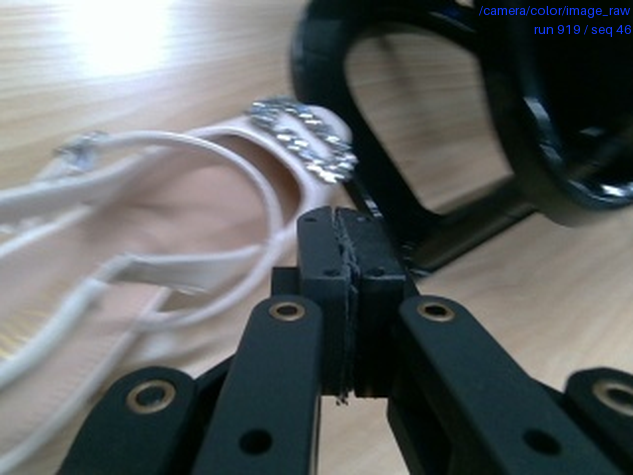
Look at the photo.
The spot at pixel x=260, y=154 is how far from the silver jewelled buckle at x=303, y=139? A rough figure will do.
1 in

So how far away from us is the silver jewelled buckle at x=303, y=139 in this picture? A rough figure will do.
9 in

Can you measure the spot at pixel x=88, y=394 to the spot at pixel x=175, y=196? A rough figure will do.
4 in

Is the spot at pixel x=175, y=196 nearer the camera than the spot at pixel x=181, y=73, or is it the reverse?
the spot at pixel x=175, y=196

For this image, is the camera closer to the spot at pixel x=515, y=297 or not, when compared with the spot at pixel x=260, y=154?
no

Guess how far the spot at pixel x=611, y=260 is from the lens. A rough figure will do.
14 in

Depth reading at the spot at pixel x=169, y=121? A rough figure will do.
9 in

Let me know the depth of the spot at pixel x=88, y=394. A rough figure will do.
6 in

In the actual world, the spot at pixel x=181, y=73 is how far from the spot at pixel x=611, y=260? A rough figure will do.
14 in

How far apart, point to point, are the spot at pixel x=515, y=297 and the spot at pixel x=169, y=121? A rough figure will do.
9 in

